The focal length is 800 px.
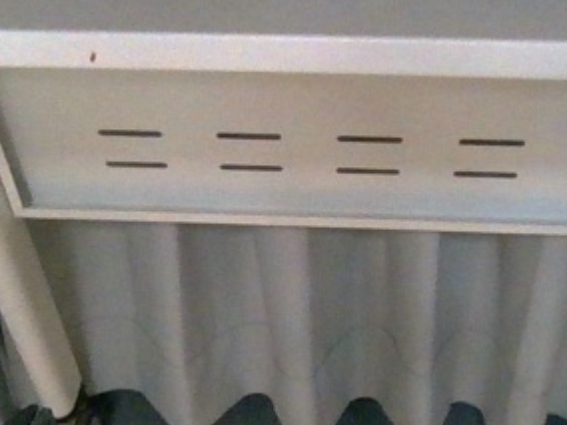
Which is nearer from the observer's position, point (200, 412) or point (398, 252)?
point (398, 252)

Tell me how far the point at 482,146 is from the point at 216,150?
19.3 centimetres

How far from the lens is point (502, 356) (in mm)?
744

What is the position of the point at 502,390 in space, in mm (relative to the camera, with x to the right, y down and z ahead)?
(212, 172, 761)

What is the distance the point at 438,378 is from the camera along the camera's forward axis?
793mm

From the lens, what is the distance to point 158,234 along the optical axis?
0.70 m

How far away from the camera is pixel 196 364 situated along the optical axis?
2.592 feet

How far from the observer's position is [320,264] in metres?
0.73

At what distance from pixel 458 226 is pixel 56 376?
40.5cm

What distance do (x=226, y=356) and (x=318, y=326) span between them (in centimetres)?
10.8

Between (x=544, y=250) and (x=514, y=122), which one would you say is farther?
(x=544, y=250)

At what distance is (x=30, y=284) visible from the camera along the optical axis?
68.2 centimetres

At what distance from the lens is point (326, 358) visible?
30.95 inches

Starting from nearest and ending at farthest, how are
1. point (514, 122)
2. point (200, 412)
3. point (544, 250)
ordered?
point (514, 122), point (544, 250), point (200, 412)

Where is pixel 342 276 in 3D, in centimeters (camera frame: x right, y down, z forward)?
(5.5, 6.0, 74.3)

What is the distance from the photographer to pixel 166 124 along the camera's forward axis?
578mm

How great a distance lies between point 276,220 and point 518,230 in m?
0.19

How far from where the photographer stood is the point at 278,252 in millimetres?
695

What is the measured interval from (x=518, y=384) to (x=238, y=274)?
0.28 m

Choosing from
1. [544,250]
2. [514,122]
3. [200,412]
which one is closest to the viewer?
[514,122]

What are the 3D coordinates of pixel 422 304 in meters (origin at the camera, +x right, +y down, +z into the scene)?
(0.126, 0.084, 0.721)

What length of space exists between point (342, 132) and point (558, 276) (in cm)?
22.9
